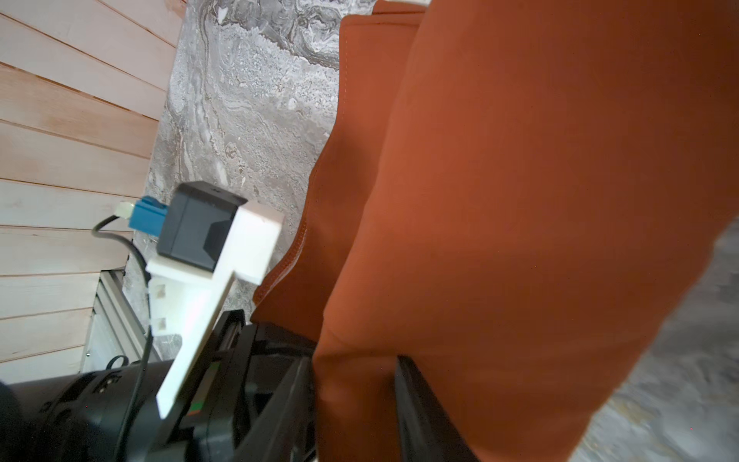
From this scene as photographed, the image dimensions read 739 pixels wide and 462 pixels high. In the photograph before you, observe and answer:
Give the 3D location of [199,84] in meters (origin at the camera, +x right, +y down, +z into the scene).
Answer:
(-0.199, -0.168, 0.324)

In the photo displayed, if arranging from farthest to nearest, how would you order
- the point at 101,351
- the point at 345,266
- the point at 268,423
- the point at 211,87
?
1. the point at 101,351
2. the point at 211,87
3. the point at 345,266
4. the point at 268,423

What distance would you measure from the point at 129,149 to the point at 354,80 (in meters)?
0.419

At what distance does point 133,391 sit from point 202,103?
309 millimetres

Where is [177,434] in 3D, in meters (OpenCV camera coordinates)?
(-0.065, 0.069, 0.092)

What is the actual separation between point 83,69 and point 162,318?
1.393 feet

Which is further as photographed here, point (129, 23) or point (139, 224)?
point (129, 23)

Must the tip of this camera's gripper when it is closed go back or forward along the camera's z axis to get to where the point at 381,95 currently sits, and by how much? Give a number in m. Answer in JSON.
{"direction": "forward", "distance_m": 0.081}

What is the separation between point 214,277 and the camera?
4.22 inches

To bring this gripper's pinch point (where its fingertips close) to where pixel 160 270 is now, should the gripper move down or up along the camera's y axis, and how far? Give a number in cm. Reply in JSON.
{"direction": "up", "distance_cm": 3.4}

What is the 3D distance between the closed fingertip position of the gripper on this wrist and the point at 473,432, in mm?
50

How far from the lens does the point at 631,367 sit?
9.9cm

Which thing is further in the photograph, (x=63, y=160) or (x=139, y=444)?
(x=63, y=160)

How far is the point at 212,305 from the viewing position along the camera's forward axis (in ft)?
0.354

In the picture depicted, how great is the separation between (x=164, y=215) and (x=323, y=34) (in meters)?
0.186

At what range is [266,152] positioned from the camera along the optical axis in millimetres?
246

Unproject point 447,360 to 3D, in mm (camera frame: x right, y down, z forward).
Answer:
(32, 44, 92)

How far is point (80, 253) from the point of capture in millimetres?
411

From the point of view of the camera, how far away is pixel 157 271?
0.107 meters

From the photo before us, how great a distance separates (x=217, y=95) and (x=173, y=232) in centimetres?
26.0

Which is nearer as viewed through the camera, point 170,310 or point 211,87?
point 170,310

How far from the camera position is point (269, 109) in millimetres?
247

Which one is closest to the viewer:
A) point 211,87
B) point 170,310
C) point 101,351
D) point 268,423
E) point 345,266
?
point 268,423

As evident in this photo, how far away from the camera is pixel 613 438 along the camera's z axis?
111 millimetres

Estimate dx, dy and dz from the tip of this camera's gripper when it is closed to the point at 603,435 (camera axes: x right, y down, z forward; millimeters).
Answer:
(107, 33, 17)

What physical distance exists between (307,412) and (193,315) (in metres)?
0.073

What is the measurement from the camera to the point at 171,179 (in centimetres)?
34.4
